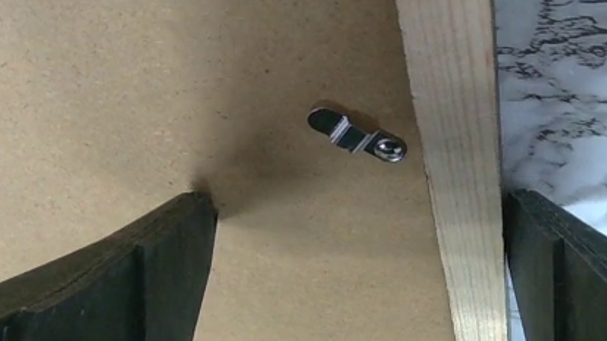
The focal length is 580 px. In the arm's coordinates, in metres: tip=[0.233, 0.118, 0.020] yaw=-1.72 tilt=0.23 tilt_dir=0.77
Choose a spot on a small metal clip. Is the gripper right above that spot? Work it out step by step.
Small metal clip: pixel (325, 118)
Going straight down, the gripper lands at: (357, 200)
Gap right in the image ≈ -0.006 m
Gap up in the image ≈ 0.027 m
Image right, in the arm's axes = (cos(yaw), sin(yaw)) = (cos(-1.72), sin(-1.72)) = (-0.149, -0.989)
Image up, in the arm's axes = (-sin(yaw), cos(yaw)) = (0.989, -0.149)
Move = gap right × image right + gap up × image up = -0.006 × (-0.149, -0.989) + 0.027 × (0.989, -0.149) = (0.028, 0.002) m
New position = tip + move = (0.233, 0.118) + (0.028, 0.002) = (0.261, 0.120) m
Distance to move = √(0.028² + 0.002²) = 0.028 m
Lined up (within 0.02 m)? 0.028 ≥ 0.02, so no
